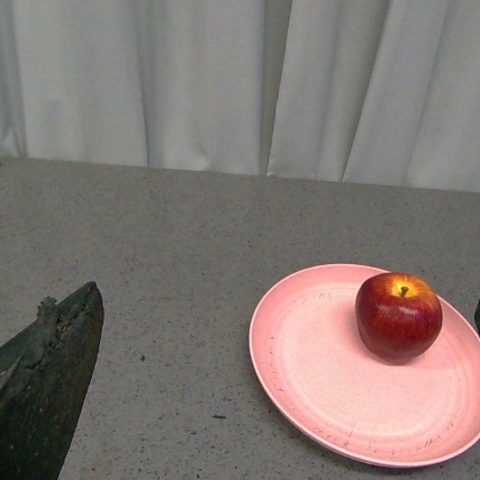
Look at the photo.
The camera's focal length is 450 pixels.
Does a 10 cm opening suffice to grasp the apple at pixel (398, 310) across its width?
yes
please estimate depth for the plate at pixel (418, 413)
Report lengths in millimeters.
around 387 mm
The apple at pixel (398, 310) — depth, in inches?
around 16 in
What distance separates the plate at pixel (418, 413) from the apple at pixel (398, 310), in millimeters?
around 89 mm
